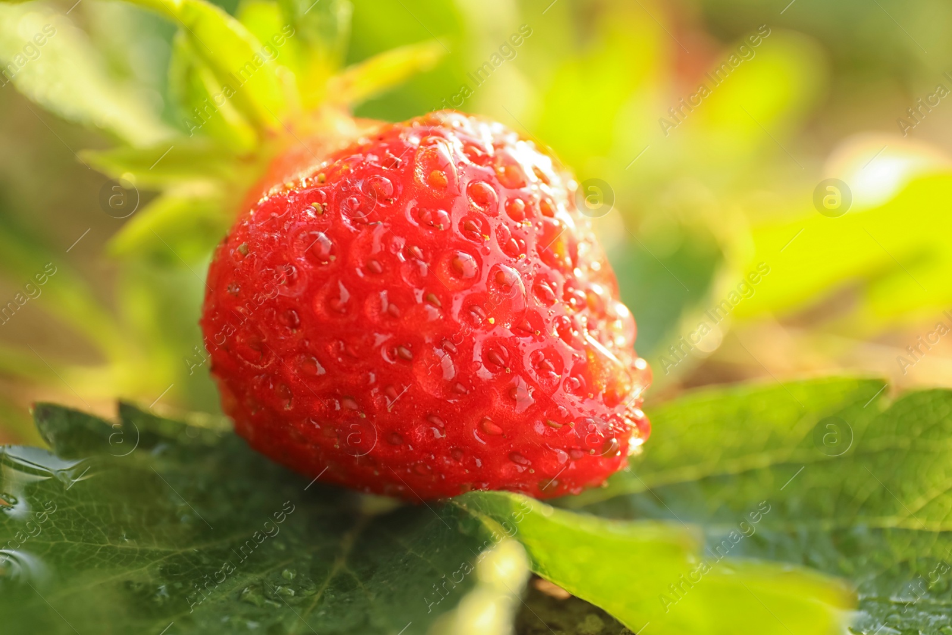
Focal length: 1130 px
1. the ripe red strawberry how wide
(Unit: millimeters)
27 millimeters.
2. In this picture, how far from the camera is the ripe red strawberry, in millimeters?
76 millimeters.
